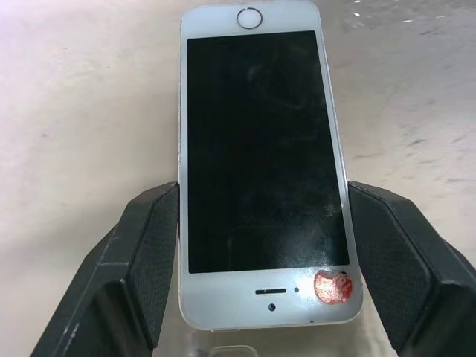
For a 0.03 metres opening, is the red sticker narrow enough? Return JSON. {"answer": true}
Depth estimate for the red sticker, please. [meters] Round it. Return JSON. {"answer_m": 0.09}
